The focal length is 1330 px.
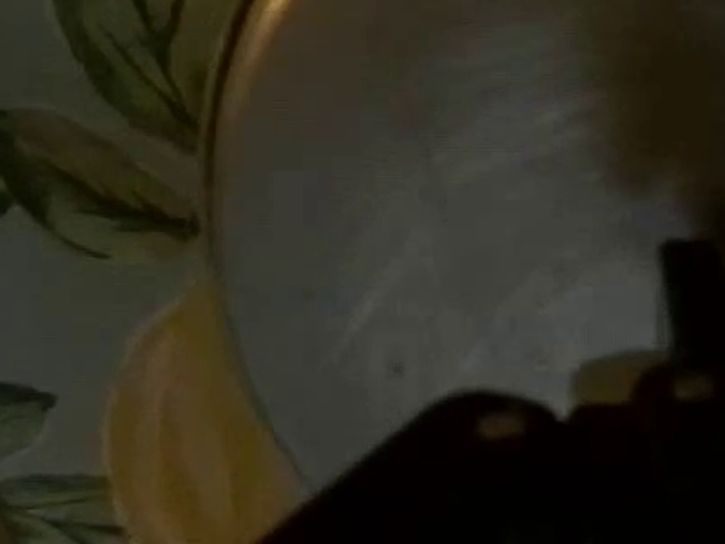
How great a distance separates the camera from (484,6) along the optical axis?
16.1cm

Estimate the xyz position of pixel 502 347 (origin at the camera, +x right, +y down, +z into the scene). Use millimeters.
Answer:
(20, 10, 184)

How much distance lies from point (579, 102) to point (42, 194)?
0.130 meters

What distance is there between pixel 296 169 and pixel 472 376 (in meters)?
0.039

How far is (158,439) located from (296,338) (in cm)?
10.9

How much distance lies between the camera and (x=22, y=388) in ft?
0.929

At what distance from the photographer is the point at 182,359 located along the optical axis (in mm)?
277

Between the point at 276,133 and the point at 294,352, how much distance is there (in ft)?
0.107

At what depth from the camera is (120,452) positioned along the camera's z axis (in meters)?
0.289

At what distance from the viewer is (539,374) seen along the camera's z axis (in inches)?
7.30

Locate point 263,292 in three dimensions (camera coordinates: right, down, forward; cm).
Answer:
(-1.3, 0.3, 18.3)

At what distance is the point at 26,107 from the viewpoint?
254 millimetres

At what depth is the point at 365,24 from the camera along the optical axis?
16.3 centimetres

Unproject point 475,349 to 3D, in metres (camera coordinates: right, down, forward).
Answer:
(0.016, 0.011, 0.184)

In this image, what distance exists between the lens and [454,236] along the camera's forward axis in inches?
6.94

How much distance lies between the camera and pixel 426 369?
186mm

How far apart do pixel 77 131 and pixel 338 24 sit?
104 mm

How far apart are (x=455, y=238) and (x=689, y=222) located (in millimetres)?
31
